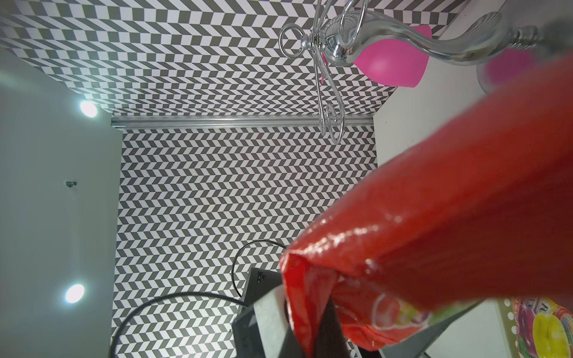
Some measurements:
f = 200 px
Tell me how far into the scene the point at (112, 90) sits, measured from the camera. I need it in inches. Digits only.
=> 22.5
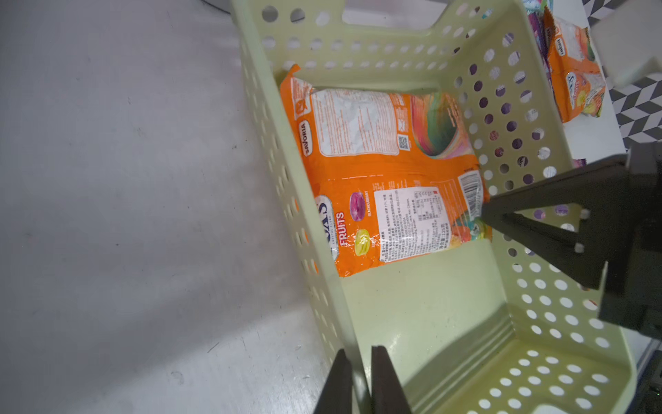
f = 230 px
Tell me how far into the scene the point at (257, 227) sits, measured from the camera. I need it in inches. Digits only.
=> 6.2
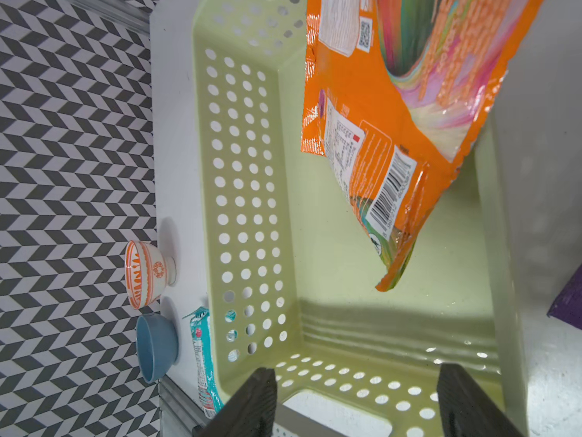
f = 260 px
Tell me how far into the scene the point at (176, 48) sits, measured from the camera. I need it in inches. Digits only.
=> 20.3
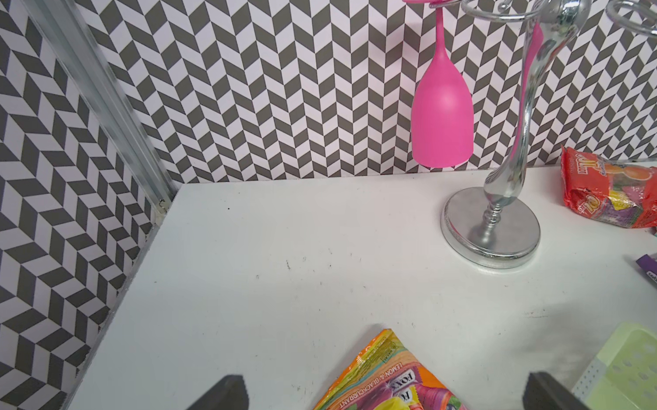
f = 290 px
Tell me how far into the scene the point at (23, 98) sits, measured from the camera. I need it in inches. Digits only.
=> 15.2
